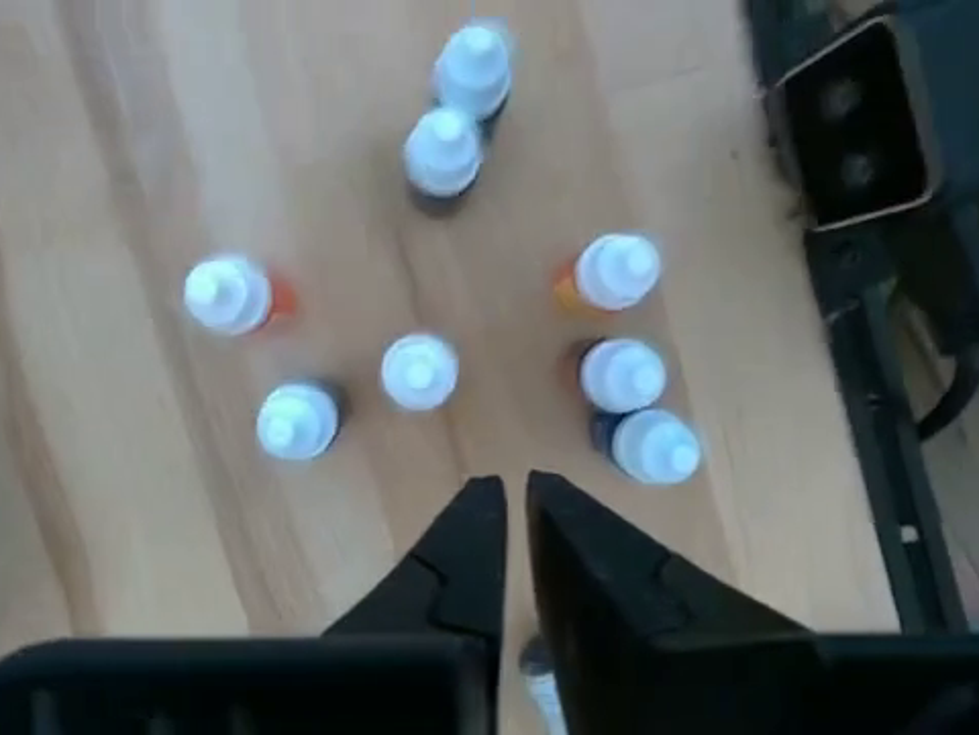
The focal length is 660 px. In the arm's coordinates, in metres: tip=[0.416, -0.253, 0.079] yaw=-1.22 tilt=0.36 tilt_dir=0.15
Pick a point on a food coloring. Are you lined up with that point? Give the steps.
Food coloring: pixel (417, 368)
Going straight down, the gripper lands at: (463, 442)
Error right in the picture ≈ -0.015 m
Error up in the picture ≈ 0.020 m
Picture right, in the arm's axes = (cos(yaw), sin(yaw)) = (cos(-1.22), sin(-1.22)) = (0.344, -0.939)
Picture up, in the arm's axes = (-sin(yaw), cos(yaw)) = (0.939, 0.344)
Move = error right · picture right + error up · picture up = -0.015 · (0.344, -0.939) + 0.020 · (0.939, 0.344) = (0.014, 0.021) m
Target = tip + move = (0.416, -0.253) + (0.014, 0.021) = (0.430, -0.232) m
Distance to move = √(0.014² + 0.021²) = 0.025 m
Lined up (within 0.02 m)? 0.025 ≥ 0.02, so no
